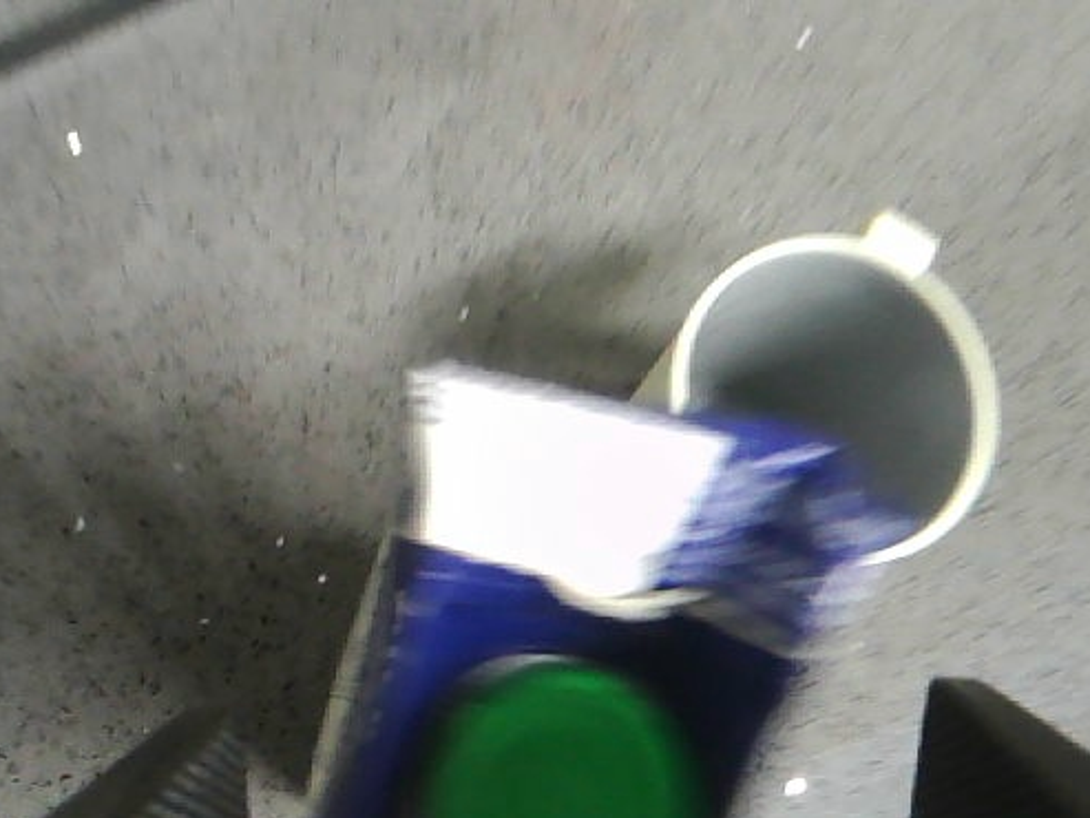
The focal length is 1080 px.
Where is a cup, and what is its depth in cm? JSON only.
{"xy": [812, 326], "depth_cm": 29.6}
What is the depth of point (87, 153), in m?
0.34
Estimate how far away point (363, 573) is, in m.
0.33
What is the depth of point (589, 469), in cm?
14.1
